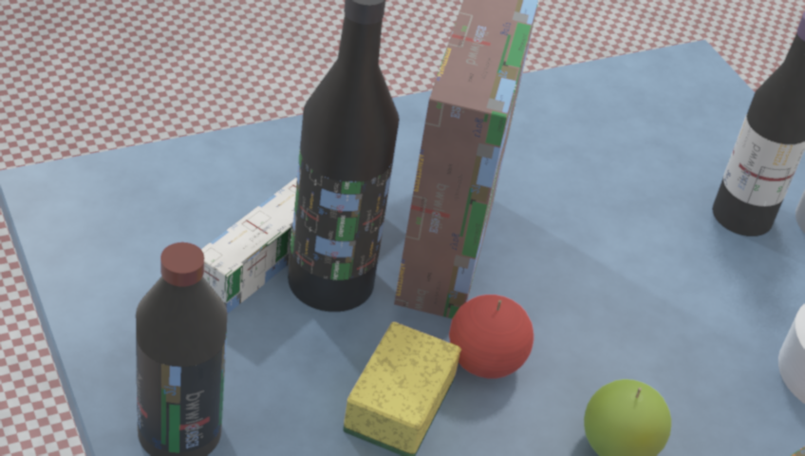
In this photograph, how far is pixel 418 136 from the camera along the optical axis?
54.22 inches

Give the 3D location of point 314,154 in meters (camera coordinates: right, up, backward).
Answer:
(-0.068, 0.057, -1.085)

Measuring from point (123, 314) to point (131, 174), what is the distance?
175mm

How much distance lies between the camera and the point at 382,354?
111.2 cm

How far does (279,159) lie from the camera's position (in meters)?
1.328

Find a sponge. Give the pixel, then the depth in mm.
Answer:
(401,389), 1088 mm

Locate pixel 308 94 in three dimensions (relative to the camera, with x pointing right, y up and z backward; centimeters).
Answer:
(-16.6, 23.5, -246.1)

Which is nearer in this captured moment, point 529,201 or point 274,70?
point 529,201

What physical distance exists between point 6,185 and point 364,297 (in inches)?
13.50

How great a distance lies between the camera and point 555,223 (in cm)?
130.9

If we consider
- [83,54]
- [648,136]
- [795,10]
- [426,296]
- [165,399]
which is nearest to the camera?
[165,399]

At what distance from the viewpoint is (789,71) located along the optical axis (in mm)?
1220

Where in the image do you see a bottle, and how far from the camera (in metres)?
(344, 170), 1.083 metres

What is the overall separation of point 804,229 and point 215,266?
1.882ft

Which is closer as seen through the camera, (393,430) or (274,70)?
(393,430)

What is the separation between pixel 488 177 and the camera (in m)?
1.090

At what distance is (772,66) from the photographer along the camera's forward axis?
8.845ft

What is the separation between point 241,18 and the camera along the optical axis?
8.529 feet

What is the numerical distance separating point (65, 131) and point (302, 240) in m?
1.265
